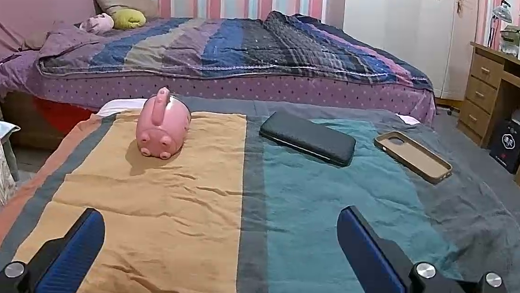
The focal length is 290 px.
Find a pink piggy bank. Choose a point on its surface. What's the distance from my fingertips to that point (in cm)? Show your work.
Where the fingertips would meet: at (218, 205), depth ≈ 13.1 cm
Pink piggy bank: at (164, 119), depth ≈ 38.5 cm
Ahead = object depth − fingertip depth = 38.5 − 13.1 = 25.4 cm
Right of the fingertips ≈ -7.5 cm
Down from the fingertips ≈ -5.1 cm
Straight-line distance = √(ahead² + right² + down²) = √(25.4² + (-7.5)² + (-5.1)²) = 27.0 cm
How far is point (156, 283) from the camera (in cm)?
21.3
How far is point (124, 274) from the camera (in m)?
0.22
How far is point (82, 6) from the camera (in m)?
2.04
